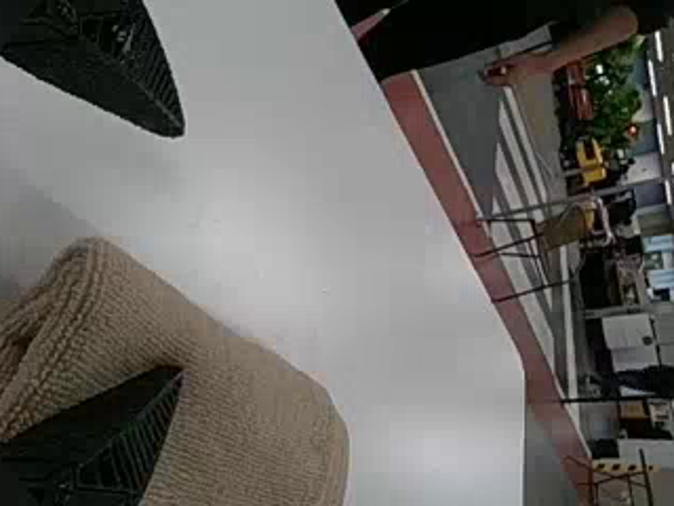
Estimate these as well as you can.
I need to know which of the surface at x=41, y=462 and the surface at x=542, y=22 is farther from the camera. the surface at x=542, y=22
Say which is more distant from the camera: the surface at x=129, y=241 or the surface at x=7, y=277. the surface at x=129, y=241
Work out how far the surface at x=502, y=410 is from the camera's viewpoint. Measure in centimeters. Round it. 60 centimetres
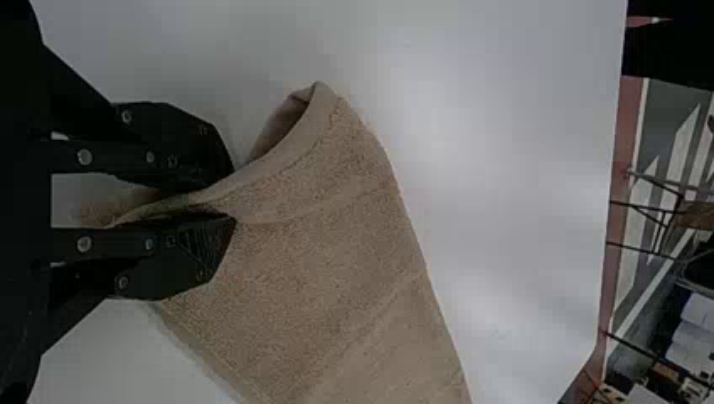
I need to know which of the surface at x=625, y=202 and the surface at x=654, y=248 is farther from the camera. the surface at x=654, y=248
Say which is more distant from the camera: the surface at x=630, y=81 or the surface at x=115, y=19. the surface at x=630, y=81
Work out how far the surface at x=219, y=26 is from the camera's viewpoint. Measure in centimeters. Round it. 17 centimetres
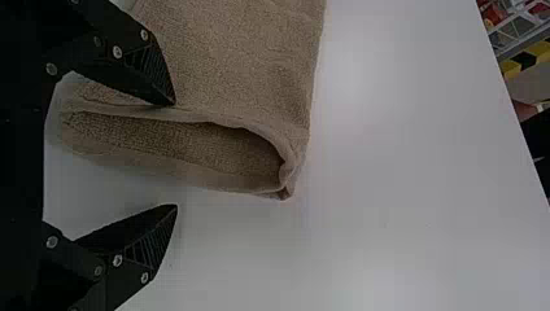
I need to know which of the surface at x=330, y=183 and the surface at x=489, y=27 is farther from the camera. the surface at x=489, y=27
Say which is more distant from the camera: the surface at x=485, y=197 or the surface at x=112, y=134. the surface at x=485, y=197
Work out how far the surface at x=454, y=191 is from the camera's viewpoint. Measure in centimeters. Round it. 33 centimetres
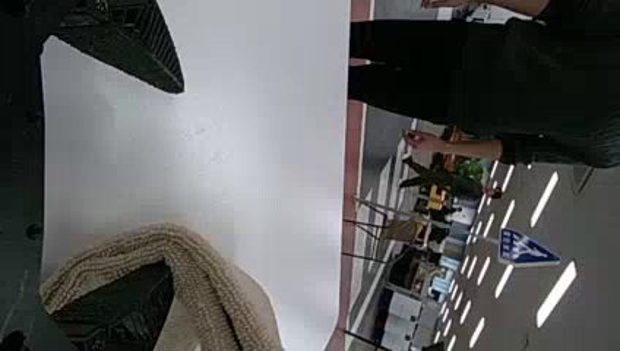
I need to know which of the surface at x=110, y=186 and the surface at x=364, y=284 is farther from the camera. the surface at x=364, y=284
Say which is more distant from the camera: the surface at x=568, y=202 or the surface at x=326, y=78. the surface at x=568, y=202
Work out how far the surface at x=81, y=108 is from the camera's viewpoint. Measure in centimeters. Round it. 16 centimetres
